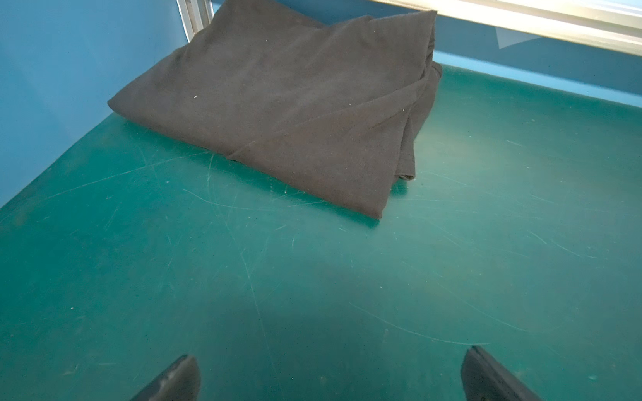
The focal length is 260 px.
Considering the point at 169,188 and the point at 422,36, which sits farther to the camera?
the point at 422,36

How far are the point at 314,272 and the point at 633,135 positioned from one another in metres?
0.385

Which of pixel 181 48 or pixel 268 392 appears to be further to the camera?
pixel 181 48

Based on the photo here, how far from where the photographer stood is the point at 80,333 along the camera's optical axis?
14.0cm

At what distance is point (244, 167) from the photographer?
0.211 m

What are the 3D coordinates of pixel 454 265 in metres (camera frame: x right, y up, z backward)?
(0.093, -0.043, -0.177)

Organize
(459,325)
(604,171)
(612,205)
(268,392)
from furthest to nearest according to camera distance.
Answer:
1. (604,171)
2. (612,205)
3. (459,325)
4. (268,392)

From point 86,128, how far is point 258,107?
0.164 m

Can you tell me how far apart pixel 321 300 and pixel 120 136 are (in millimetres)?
209

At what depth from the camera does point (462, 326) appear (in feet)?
0.508

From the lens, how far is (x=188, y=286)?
157mm

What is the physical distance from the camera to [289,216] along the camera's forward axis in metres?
0.189

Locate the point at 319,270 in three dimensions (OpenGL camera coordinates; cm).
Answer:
(-0.1, -4.3, -16.8)

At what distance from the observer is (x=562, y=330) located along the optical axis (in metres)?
0.157

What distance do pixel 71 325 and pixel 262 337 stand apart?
0.337 ft

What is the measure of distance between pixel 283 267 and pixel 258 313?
1.16 inches

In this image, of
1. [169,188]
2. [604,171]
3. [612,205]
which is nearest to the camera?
[169,188]

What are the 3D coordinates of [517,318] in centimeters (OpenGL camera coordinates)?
(12.5, -7.0, -15.9)

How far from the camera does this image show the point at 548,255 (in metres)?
0.187

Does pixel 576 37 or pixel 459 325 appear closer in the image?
pixel 459 325

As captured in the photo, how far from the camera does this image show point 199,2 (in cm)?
34.5

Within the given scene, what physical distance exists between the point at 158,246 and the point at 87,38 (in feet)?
0.707

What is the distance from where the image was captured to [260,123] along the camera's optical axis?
209 mm
